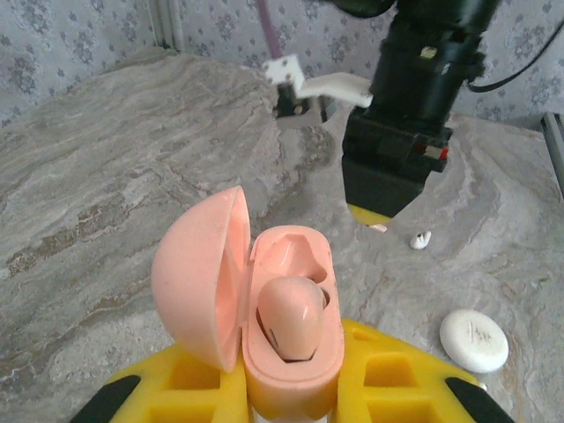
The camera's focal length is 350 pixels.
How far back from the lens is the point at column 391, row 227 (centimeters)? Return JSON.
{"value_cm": 36.8}
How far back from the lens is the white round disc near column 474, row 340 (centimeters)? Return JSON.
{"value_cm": 26.7}
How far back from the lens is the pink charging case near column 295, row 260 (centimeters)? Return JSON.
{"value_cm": 7.8}
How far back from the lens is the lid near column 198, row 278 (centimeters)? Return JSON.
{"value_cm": 5.5}
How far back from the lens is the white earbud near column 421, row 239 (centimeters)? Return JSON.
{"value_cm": 34.6}
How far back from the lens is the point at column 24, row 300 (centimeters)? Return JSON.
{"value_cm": 28.4}
